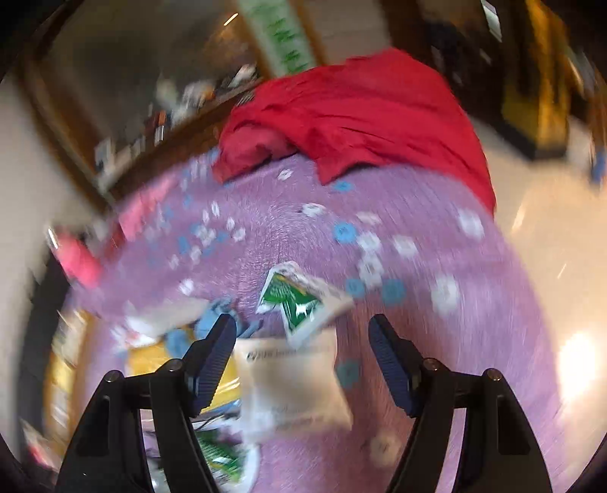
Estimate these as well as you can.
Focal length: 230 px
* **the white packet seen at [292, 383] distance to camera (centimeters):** 13.6
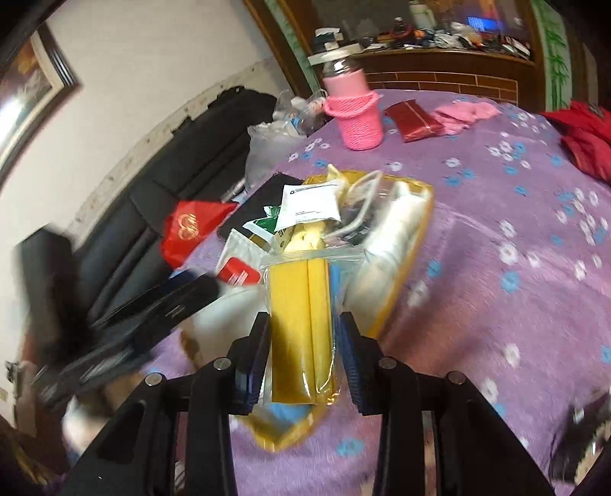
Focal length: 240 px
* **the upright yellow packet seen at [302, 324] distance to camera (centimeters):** 11.7
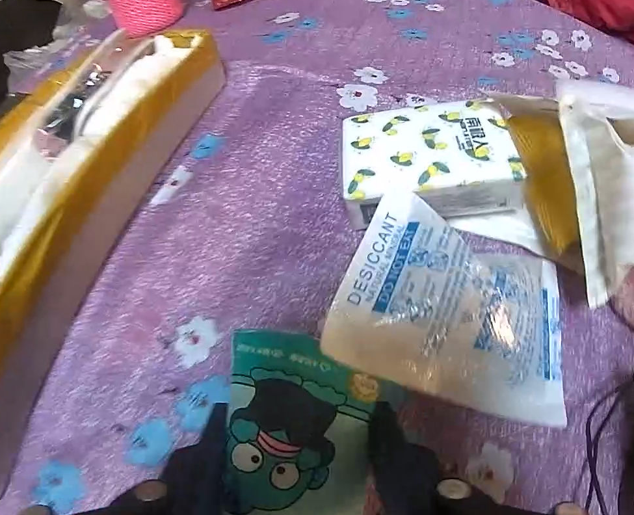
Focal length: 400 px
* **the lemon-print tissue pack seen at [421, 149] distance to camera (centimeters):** 15.1
